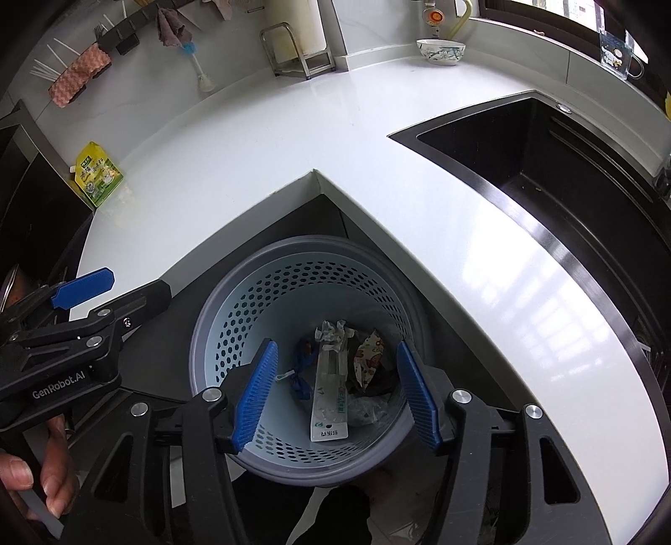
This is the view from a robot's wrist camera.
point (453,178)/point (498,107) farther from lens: point (498,107)
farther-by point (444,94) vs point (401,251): 11.2 cm
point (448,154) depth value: 29.1 cm
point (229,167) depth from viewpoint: 30.4 cm
